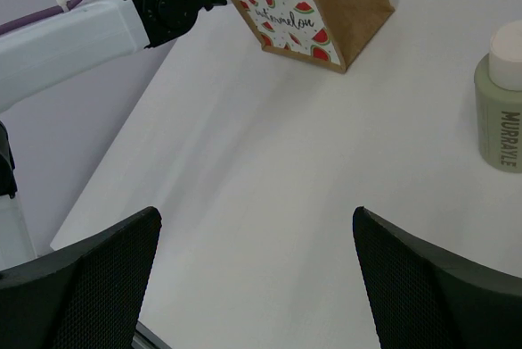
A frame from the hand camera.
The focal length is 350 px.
Looking down the gripper's axis, how far ahead of the tips is the white cap (cm)? Leave out the unit. Answer: 15.5
teleop check: sideways distance from claw to the white cap (cm)? Answer: 19.3 right
How far do I need to slide sideways to line up with the bottle (cm)? Answer: 19.4 right
What's the sideways correction so the jaws line up with the bag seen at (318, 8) (cm)? Answer: 8.1 right
How far to go forward till I'm level with the bag (cm)? Leave out the unit. Answer: 38.8
